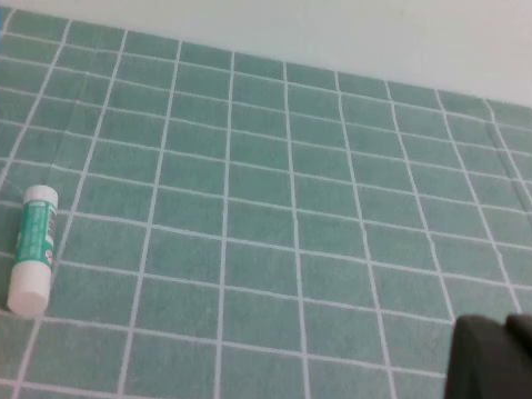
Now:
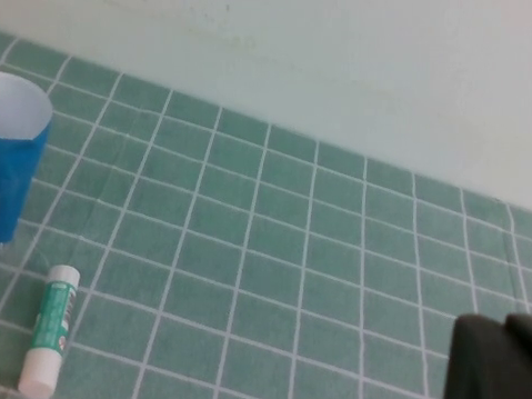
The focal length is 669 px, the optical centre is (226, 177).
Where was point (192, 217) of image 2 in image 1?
[168, 138]
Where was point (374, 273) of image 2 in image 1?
[364, 169]
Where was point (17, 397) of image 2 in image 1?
[7, 316]
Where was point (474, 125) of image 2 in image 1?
[438, 18]
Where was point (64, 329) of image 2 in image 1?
[50, 244]
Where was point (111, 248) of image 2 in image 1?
[87, 173]
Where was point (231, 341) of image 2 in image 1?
[229, 244]
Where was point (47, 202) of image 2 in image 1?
[11, 138]
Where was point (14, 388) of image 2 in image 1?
[3, 307]
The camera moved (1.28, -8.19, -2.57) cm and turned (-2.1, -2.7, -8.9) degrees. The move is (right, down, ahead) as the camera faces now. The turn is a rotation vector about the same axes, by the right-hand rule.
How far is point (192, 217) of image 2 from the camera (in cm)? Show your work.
In image 1: (168, 138)
Lens distortion: small
Without the rotation = (168, 138) rotated by (2.1, 2.7, 8.9) degrees = (208, 107)
Disparity in y = 107 − 217 = -110 px
Pixels from centre = 107 − 177 = -70 px
Depth = (focal length × move down − pixels from centre × move ahead) / disparity = (669 × (-8.19) − (-70) × (-2.57)) / (-110) = (-5479.11 − 179.9) / (-110) = -5659.01 / (-110) = 51.4 cm
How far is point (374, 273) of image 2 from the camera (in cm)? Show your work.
In image 1: (364, 169)
Lens distortion: small
Without the rotation = (364, 169) rotated by (2.1, 2.7, 8.9) degrees = (399, 168)
Disparity in y = 168 − 273 = -105 px
Pixels from centre = 168 − 177 = -9 px
Depth = (focal length × move down − pixels from centre × move ahead) / disparity = (669 × (-8.19) − (-9) × (-2.57)) / (-105) = (-5479.11 − 23.13) / (-105) = -5502.24 / (-105) = 52.4 cm
